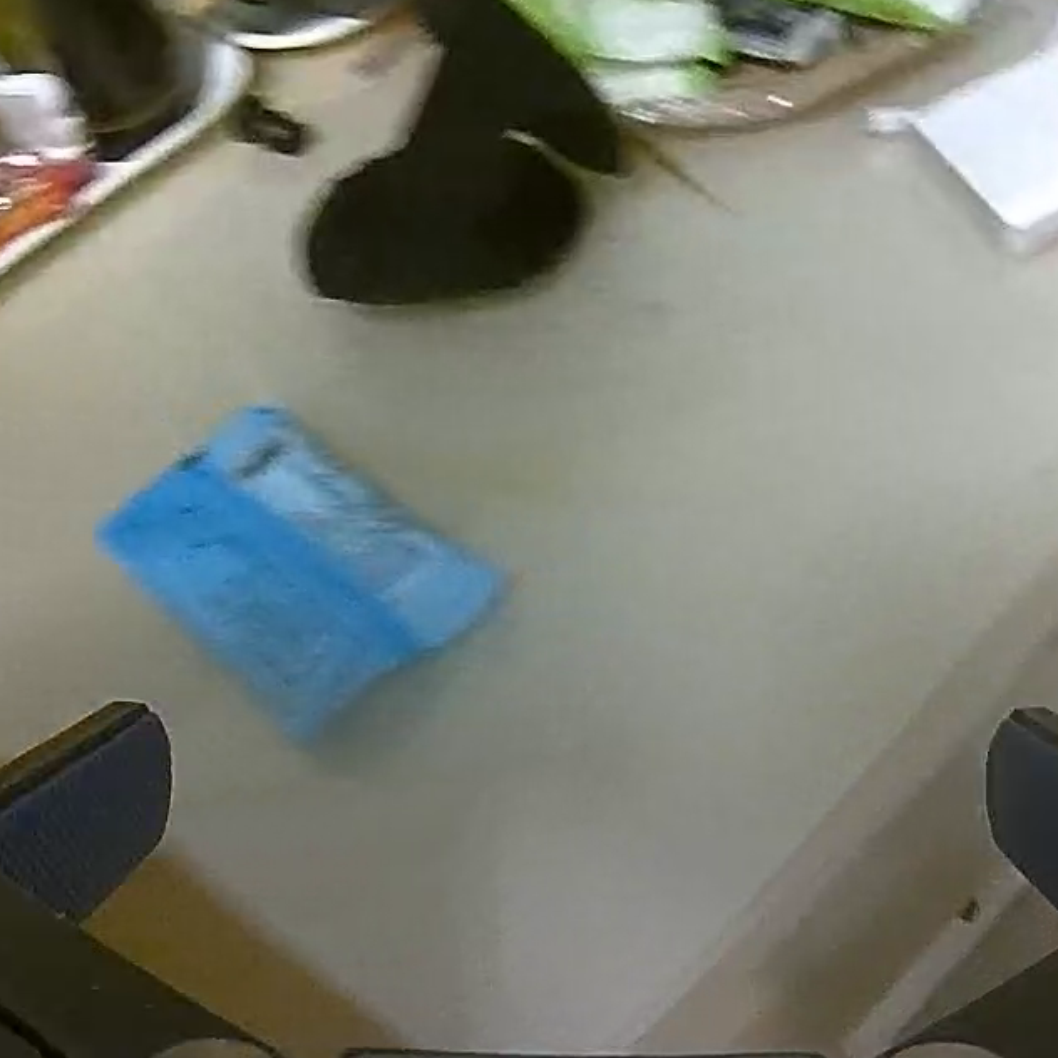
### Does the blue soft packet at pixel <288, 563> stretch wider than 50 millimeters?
yes

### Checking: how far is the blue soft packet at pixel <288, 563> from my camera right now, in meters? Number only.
0.388

